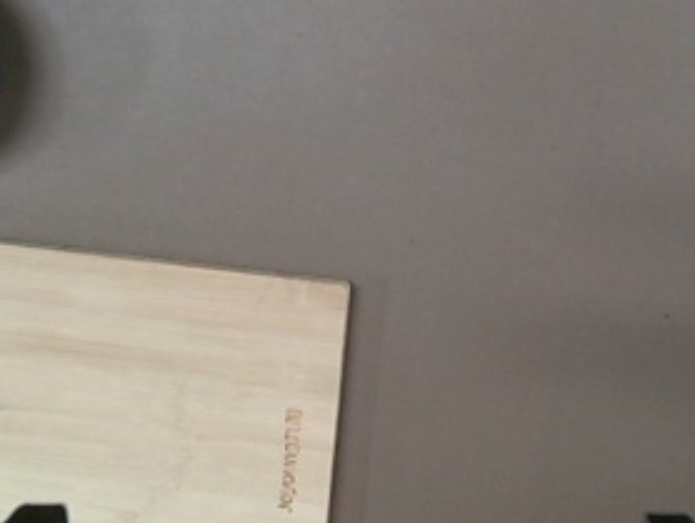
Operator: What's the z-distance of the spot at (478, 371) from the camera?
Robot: About 0.626 m
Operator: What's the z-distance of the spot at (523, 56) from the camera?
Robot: About 0.586 m
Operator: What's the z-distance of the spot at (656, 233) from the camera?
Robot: About 0.597 m
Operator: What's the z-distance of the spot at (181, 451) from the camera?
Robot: About 0.647 m
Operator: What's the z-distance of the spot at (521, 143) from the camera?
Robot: About 0.596 m
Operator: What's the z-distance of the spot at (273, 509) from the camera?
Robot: About 0.648 m
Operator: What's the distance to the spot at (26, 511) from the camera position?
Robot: About 0.154 m
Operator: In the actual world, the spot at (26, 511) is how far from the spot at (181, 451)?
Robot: About 0.504 m
